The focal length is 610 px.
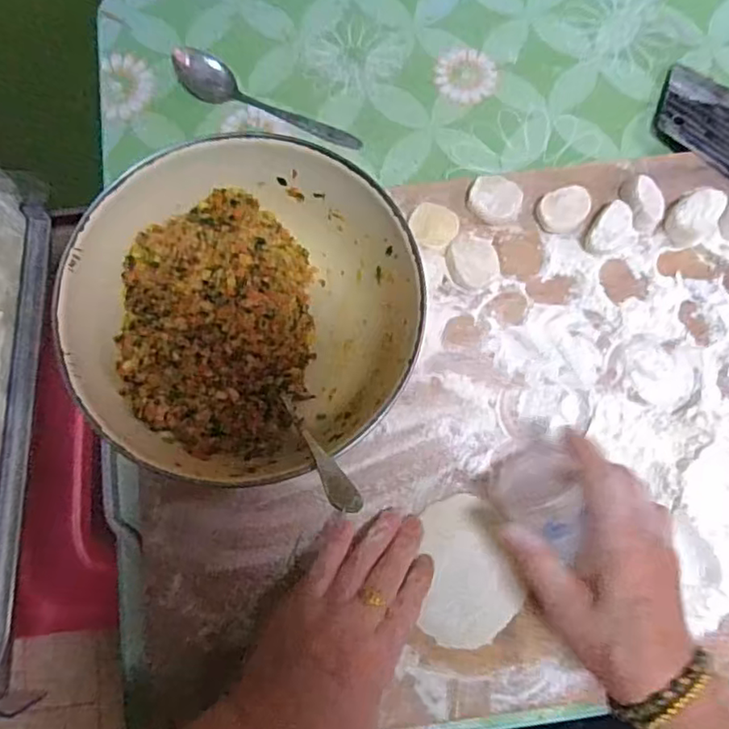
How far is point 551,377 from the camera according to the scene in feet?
1.366

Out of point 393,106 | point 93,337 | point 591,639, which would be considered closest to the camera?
point 591,639

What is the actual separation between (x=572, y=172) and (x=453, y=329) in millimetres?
153

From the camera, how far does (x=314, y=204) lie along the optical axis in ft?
1.313

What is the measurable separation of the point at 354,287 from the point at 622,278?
192 millimetres

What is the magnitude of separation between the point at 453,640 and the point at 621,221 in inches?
11.91

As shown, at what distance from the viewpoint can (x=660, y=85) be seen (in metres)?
0.487

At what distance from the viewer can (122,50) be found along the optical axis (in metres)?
0.495

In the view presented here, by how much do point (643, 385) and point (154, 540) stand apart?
0.342 metres

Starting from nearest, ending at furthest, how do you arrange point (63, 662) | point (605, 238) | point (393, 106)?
point (605, 238) < point (393, 106) < point (63, 662)

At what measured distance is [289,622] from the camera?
335 millimetres

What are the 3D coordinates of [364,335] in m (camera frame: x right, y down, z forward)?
(0.000, -0.019, 0.414)

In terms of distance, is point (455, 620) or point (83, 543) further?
point (83, 543)

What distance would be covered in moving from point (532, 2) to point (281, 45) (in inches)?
8.34

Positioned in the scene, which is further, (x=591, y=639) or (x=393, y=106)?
(x=393, y=106)

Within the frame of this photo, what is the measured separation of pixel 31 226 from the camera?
0.452 metres

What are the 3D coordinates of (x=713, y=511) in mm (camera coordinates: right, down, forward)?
(221, 93, 386)

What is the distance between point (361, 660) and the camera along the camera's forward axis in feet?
1.087

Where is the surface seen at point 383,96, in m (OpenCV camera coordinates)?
(0.015, -0.214, 0.486)

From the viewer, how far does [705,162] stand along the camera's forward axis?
0.454m

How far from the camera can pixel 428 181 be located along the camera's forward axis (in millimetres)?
466

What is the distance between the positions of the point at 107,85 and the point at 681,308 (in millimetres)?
470
